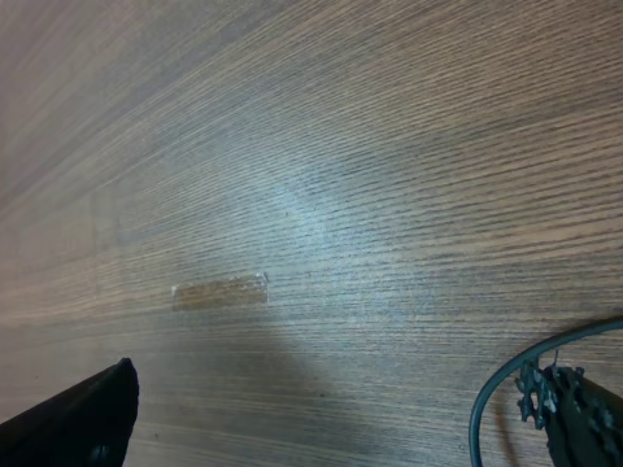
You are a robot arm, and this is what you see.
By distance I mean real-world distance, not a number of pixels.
How much is the distance from pixel (187, 82) to pixel (188, 240)? Reply in plain English.
Around 10.6 cm.

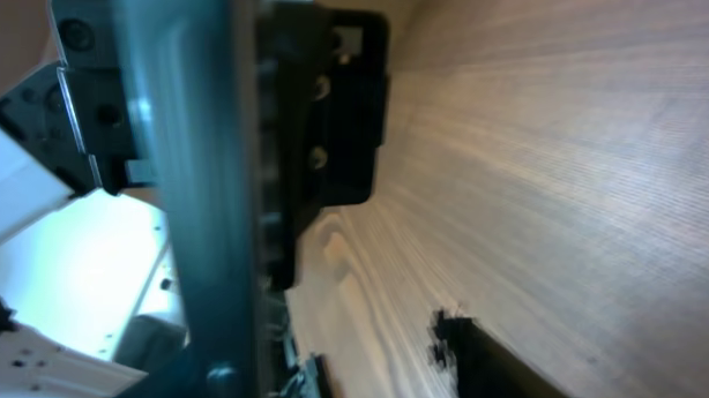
How much is the distance from pixel (417, 32) to pixel (92, 89)? Reply in plain English.
Around 72.5 cm.

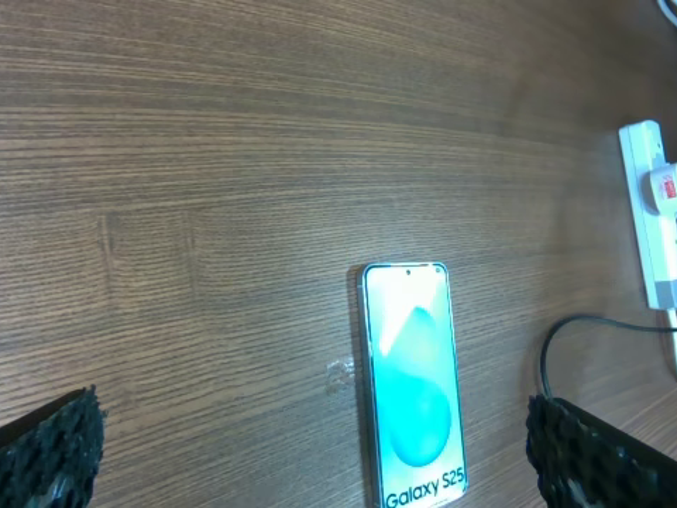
How much is the distance from pixel (366, 271) to pixel (136, 268)? Reply in plain English.
Around 12.4 cm.

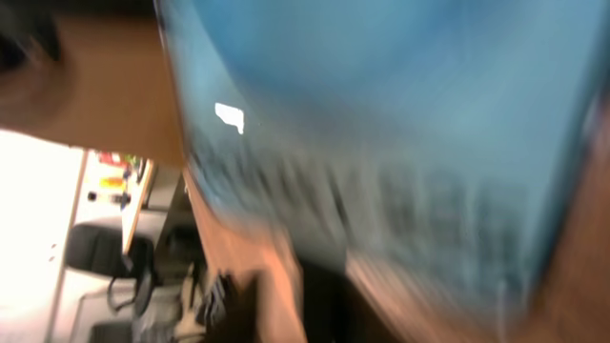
How much is the distance from pixel (158, 162) to pixel (70, 212)? Reply in plain English.
Around 202.4 cm.

